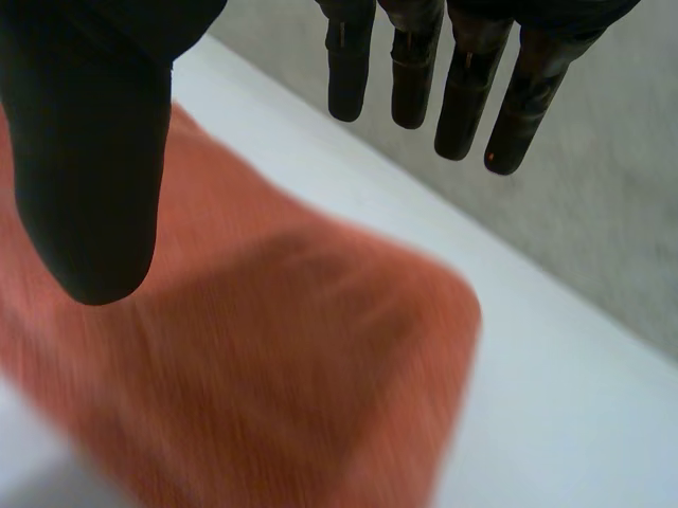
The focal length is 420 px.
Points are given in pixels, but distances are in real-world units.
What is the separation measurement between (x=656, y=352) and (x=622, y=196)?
0.677ft

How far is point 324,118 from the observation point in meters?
0.66

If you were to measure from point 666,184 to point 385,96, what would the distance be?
39.1 cm

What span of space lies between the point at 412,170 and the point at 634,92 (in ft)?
0.96

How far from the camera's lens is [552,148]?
0.56 m

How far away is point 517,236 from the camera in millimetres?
600

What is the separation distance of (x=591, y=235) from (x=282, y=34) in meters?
0.57

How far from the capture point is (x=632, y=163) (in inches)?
20.39

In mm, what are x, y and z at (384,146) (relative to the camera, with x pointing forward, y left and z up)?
(664, -77, 165)

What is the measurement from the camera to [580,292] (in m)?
0.57

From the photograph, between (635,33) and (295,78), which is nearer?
(635,33)

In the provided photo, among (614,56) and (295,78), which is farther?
(295,78)

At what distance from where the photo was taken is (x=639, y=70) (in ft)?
1.63

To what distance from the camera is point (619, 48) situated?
0.50 meters

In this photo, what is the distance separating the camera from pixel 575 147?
543mm

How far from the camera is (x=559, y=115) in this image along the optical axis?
54.3cm

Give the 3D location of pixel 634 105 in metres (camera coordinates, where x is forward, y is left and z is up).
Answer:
(0.505, -0.365, 0.178)

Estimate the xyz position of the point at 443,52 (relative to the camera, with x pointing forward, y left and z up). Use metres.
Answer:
(0.592, -0.154, 0.283)

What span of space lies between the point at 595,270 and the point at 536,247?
0.08 meters

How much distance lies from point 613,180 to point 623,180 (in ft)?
0.03
